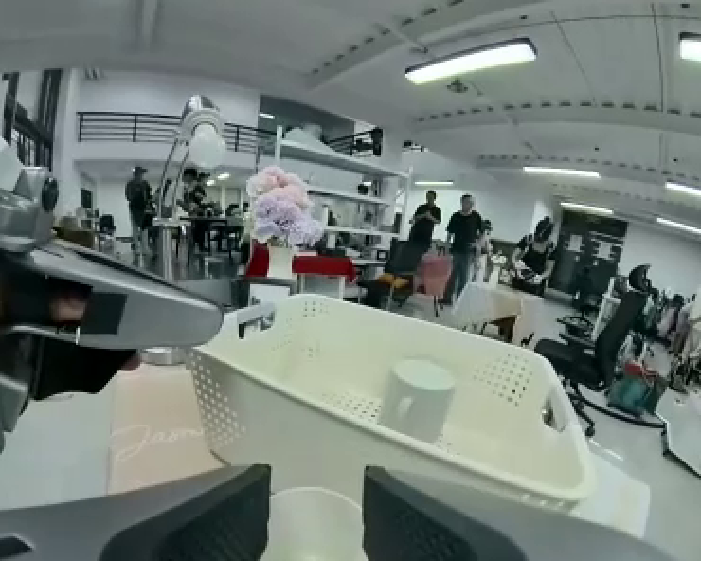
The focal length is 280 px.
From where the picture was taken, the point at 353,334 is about 42.4 centimetres away.
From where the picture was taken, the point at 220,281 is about 346.6 centimetres away.
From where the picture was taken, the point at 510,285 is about 289.4 centimetres away.
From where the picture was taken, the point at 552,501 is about 11.5 centimetres away.
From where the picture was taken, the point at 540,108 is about 300.0 centimetres away.
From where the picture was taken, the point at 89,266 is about 9.8 centimetres away.
